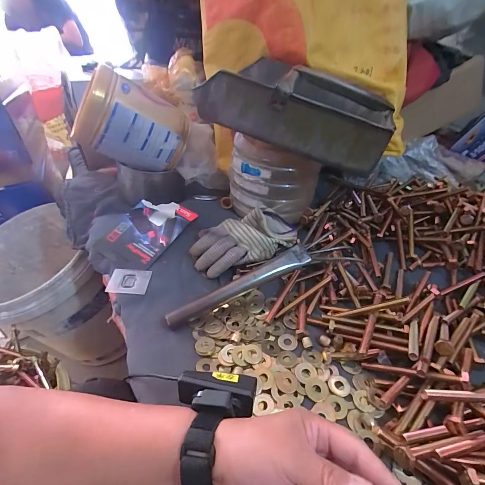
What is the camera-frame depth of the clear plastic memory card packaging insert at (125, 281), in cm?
45.6
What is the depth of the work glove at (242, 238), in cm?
49.6
